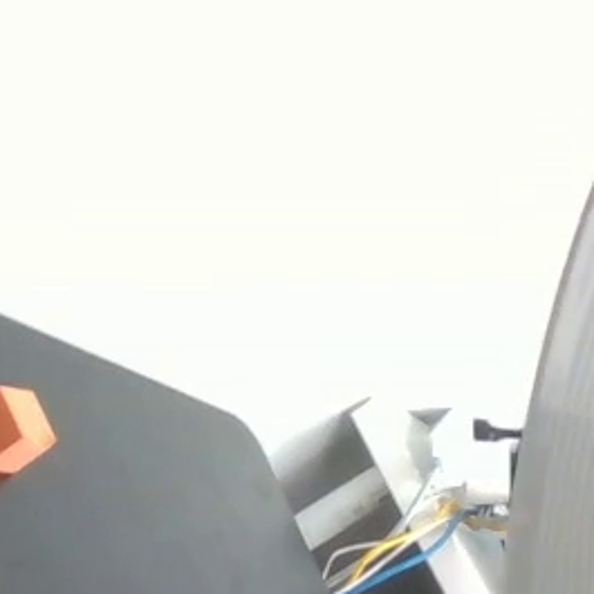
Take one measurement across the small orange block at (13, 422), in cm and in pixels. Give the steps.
Real size ~ 5.1 cm
Opposite edges: (12, 385), (16, 471)
Size in pixels = sqrt((16 - 12)**2 + (471 - 385)**2) = 86 px
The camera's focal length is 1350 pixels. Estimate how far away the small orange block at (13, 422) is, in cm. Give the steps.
Distance = focal length * real size / size in pixels = 1350 * 5.1 / 86 = 80.1 cm
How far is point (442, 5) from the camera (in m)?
0.850
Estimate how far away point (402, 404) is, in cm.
123.1
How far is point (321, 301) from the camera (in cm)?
106.3
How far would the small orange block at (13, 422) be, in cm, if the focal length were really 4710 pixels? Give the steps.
Distance = focal length * real size / size in pixels = 4710 * 5.1 / 86 = 279.3 cm
